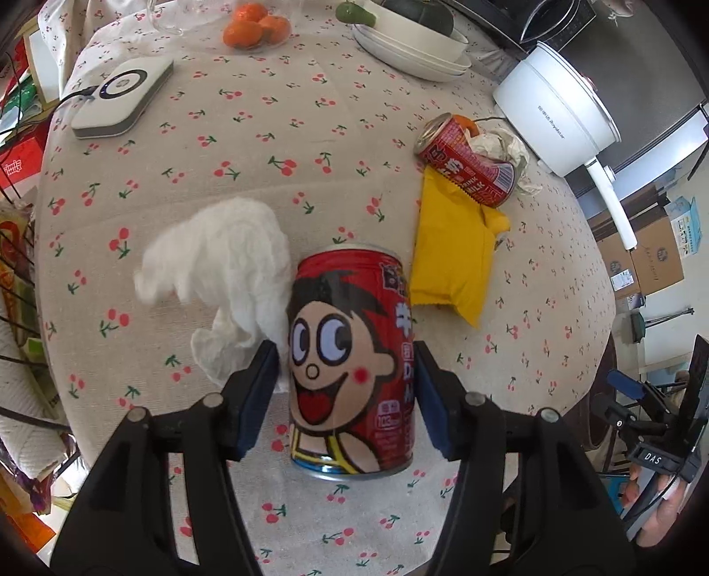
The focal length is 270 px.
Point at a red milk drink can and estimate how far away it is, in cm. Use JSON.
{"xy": [349, 363], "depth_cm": 8.7}
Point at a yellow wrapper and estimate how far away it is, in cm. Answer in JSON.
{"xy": [451, 257], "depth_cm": 16.8}
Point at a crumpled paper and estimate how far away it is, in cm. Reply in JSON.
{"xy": [505, 146], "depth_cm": 22.4}
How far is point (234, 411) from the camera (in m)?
0.068
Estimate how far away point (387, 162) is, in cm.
19.4
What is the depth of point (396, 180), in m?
0.191
